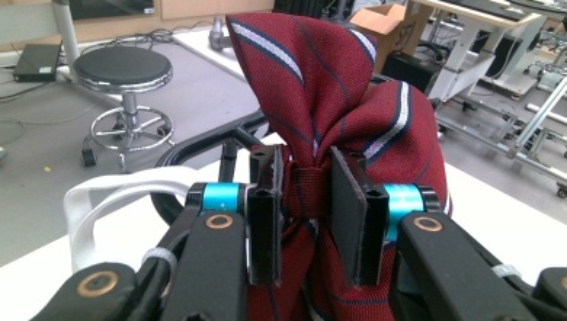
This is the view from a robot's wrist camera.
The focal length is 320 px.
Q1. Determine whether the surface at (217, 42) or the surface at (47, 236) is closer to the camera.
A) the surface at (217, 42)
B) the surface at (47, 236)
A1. B

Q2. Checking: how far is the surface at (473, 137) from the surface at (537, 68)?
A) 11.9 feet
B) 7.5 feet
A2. B

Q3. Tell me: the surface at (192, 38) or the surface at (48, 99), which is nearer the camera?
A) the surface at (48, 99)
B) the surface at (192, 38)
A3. A

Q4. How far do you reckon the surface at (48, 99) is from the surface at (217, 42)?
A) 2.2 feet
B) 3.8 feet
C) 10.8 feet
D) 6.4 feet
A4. B

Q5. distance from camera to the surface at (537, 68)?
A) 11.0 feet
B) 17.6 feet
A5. A

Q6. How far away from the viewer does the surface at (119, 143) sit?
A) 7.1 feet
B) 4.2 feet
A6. B

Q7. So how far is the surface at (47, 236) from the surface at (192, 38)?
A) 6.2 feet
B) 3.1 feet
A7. A

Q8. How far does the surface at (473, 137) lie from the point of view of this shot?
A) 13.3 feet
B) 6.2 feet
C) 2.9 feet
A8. B

